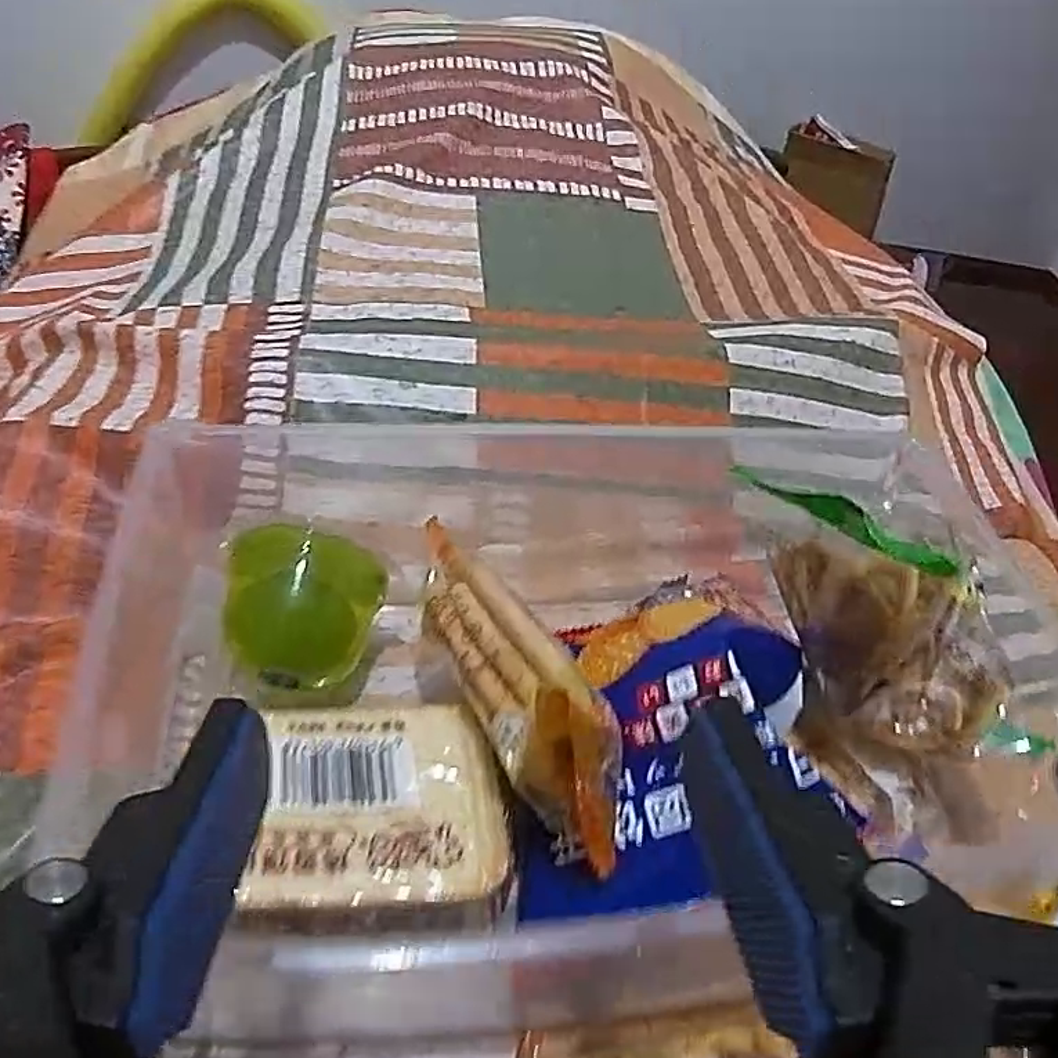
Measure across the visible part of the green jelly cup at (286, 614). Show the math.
Actual size ~ 4.5 cm
Edges: (221, 608), (375, 624)
Size in pixels = sqrt((375 - 221)**2 + (624 - 608)**2) = 155 px
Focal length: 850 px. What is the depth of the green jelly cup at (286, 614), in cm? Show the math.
Depth = focal length * actual size / size in pixels = 850 * 4.5 / 155 = 24.7 cm
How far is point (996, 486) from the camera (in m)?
0.421
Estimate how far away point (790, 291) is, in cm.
45.5
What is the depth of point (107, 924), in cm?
6.9
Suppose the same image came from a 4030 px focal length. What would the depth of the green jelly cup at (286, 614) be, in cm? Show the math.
Depth = focal length * actual size / size in pixels = 4030 * 4.5 / 155 = 117.0 cm
